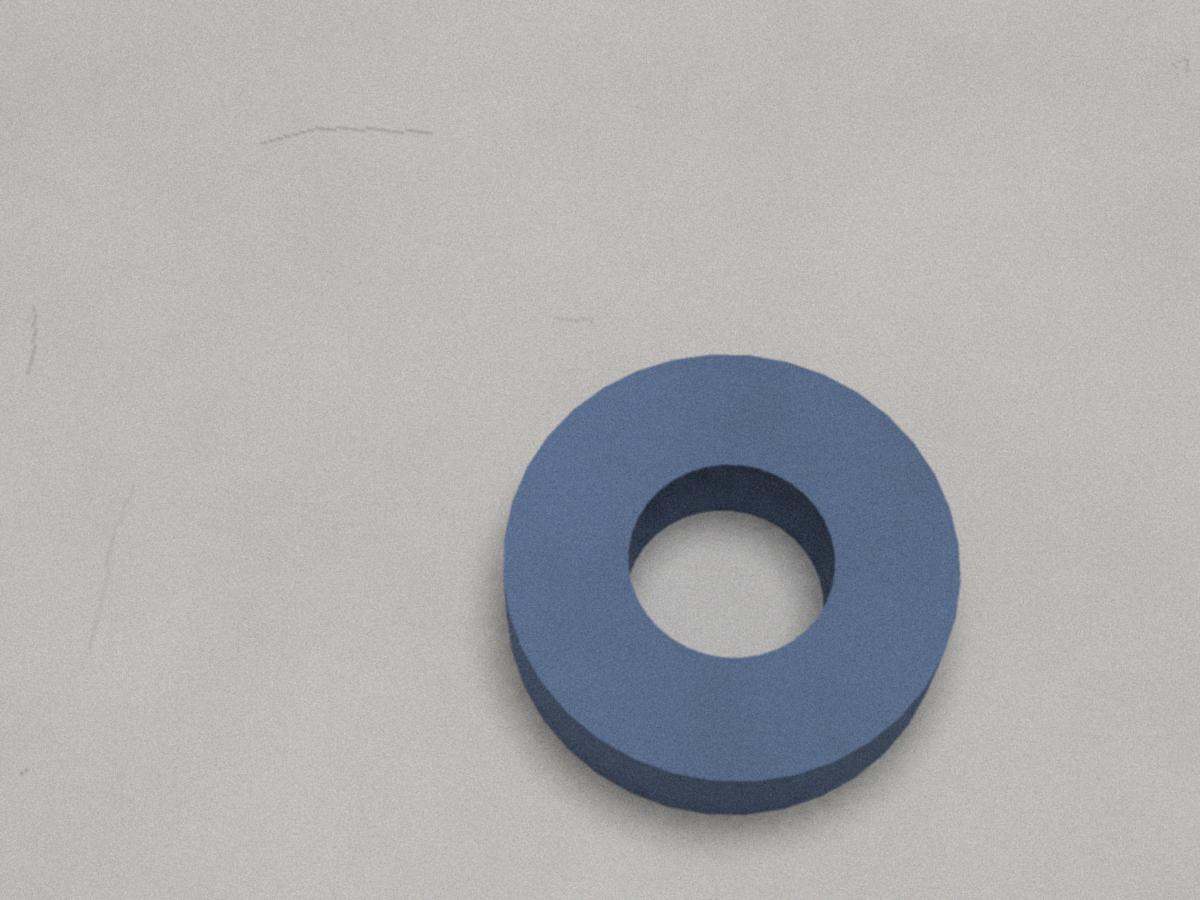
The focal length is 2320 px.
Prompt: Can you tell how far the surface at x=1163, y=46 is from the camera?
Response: 0.419m

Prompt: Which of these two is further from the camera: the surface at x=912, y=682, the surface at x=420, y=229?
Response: the surface at x=420, y=229

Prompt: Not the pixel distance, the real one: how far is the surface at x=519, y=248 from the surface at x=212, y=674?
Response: 0.091m

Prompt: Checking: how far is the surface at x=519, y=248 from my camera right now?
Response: 0.401m

